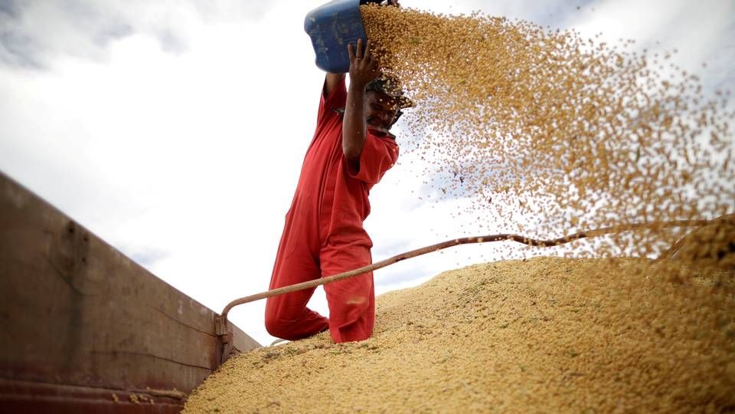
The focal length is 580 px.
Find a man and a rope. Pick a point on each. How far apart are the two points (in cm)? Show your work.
Man: pixel (337, 205), depth ~ 271.9 cm
Rope: pixel (458, 242), depth ~ 215.3 cm
Offset in the image plane ~ 50.1 cm
Depth offset = 271.9 - 215.3 = 56.6 cm
Straight-line distance = sqrt(offset in the image plane**2 + depth offset**2) = sqrt(50.1**2 + 56.6**2) = 75.6 cm
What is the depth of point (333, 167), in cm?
281.8
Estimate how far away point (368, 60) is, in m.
2.507
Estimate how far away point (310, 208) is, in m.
2.788
